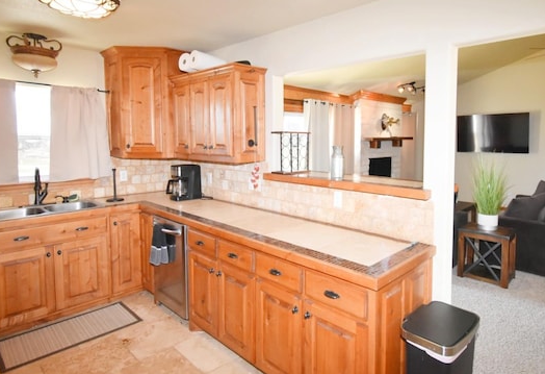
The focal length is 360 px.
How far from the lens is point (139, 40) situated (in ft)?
10.7

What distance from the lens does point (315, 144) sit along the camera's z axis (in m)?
5.32

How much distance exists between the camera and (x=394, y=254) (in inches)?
77.6

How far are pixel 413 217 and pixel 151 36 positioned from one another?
103 inches

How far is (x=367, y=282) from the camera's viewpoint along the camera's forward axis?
5.40 ft

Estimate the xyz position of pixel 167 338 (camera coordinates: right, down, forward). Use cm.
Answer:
(-81, 117, 280)

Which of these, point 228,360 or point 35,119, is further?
point 35,119

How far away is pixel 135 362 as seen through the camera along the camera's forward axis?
250cm

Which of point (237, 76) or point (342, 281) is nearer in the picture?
point (342, 281)

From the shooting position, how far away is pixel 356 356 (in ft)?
5.69

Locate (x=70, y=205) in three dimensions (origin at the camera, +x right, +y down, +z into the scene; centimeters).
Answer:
(-193, 18, 343)

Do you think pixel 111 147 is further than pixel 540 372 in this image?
Yes

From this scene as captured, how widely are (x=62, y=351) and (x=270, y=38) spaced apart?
293 centimetres

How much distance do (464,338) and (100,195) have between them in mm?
3448

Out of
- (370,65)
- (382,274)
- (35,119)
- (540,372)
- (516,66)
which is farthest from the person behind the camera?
(516,66)

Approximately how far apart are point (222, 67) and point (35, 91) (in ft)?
5.97

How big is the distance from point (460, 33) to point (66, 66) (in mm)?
3364

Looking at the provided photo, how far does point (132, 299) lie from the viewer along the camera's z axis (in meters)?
3.45

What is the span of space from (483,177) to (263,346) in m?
2.99

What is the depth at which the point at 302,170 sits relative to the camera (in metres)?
3.27

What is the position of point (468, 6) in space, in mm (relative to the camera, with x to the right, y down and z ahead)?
(1063, -975, 1959)

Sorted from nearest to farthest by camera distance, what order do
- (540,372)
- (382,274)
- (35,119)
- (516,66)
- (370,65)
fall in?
(382,274) < (540,372) < (35,119) < (370,65) < (516,66)

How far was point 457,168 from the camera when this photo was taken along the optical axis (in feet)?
25.2
